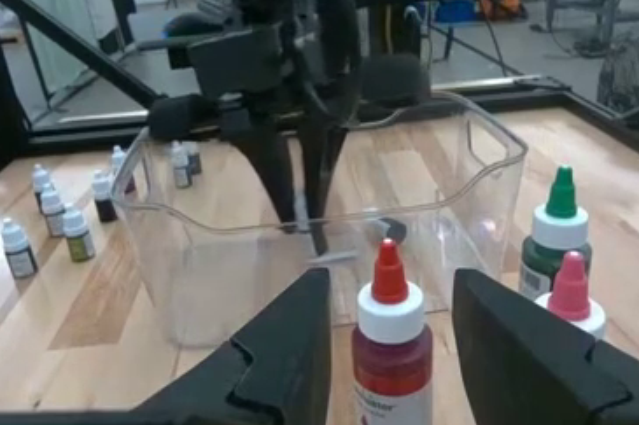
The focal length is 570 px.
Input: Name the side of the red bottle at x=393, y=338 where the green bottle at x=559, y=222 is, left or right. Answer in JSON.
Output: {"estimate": "right"}
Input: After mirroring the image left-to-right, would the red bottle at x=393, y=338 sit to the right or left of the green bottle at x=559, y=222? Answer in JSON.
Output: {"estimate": "right"}
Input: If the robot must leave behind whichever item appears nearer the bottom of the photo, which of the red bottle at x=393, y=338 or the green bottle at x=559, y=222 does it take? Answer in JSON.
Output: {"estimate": "the green bottle"}
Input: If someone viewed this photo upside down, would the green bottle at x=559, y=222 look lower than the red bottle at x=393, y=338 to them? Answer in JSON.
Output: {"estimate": "yes"}
